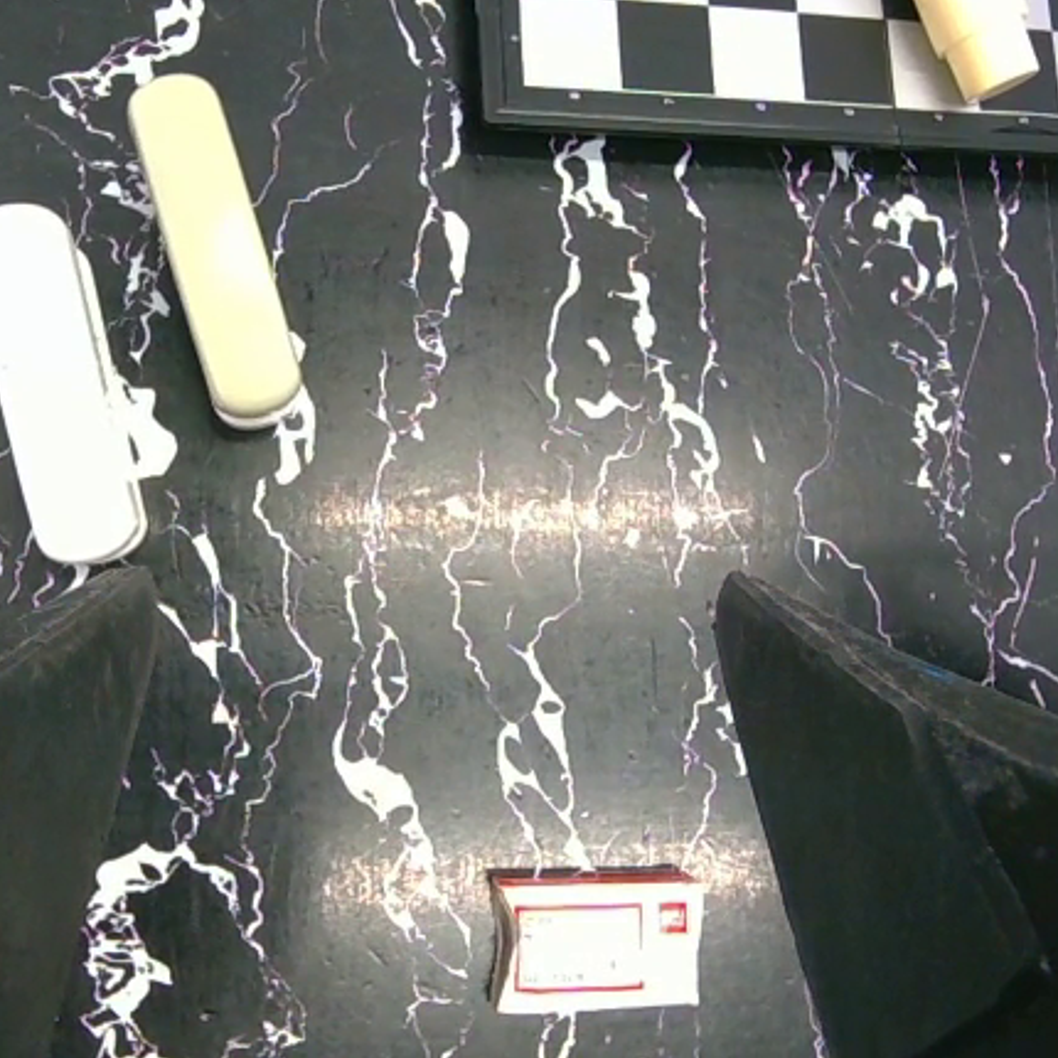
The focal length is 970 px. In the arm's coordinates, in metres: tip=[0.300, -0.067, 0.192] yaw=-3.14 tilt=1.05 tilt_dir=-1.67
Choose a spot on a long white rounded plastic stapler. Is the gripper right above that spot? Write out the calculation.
Long white rounded plastic stapler: pixel (55, 385)
Going straight down, the gripper lands at: (346, 620)
Offset right in the image ~ -0.089 m
Offset up in the image ~ 0.064 m
Image right, in the arm's axes = (cos(yaw), sin(yaw)) = (cos(-3.14), sin(-3.14)) = (-1.000, -0.002)
Image up, in the arm's axes = (-sin(yaw), cos(yaw)) = (0.002, -1.000)
Move = offset right * image right + offset up * image up = -0.089 * (-1.000, -0.002) + 0.064 * (0.002, -1.000) = (0.089, -0.064) m
Goal = tip + move = (0.300, -0.067) + (0.089, -0.064) = (0.389, -0.131) m
Length of the move = sqrt(0.089**2 + (-0.064)**2) = 0.110 m
Lined up (within 0.02 m)? 0.110 >= 0.02, so no
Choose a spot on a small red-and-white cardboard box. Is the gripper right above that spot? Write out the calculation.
Small red-and-white cardboard box: pixel (594, 941)
Going straight down, the gripper lands at: (346, 620)
Offset right in the image ~ 0.081 m
Offset up in the image ~ -0.102 m
Image right, in the arm's axes = (cos(yaw), sin(yaw)) = (cos(-3.14), sin(-3.14)) = (-1.000, -0.002)
Image up, in the arm's axes = (-sin(yaw), cos(yaw)) = (0.002, -1.000)
Move = offset right * image right + offset up * image up = 0.081 * (-1.000, -0.002) + (-0.102) * (0.002, -1.000) = (-0.081, 0.102) m
Goal = tip + move = (0.300, -0.067) + (-0.081, 0.102) = (0.219, 0.035) m
Length of the move = sqrt((-0.081)**2 + 0.102**2) = 0.130 m
Lined up (within 0.02 m)? 0.130 >= 0.02, so no
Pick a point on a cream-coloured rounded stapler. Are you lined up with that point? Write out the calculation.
Cream-coloured rounded stapler: pixel (222, 249)
Going straight down, the gripper lands at: (346, 620)
Offset right in the image ~ -0.044 m
Offset up in the image ~ 0.107 m
Image right, in the arm's axes = (cos(yaw), sin(yaw)) = (cos(-3.14), sin(-3.14)) = (-1.000, -0.002)
Image up, in the arm's axes = (-sin(yaw), cos(yaw)) = (0.002, -1.000)
Move = offset right * image right + offset up * image up = -0.044 * (-1.000, -0.002) + 0.107 * (0.002, -1.000) = (0.044, -0.107) m
Goal = tip + move = (0.300, -0.067) + (0.044, -0.107) = (0.344, -0.174) m
Length of the move = sqrt(0.044**2 + (-0.107)**2) = 0.116 m
Lined up (within 0.02 m)? 0.116 >= 0.02, so no
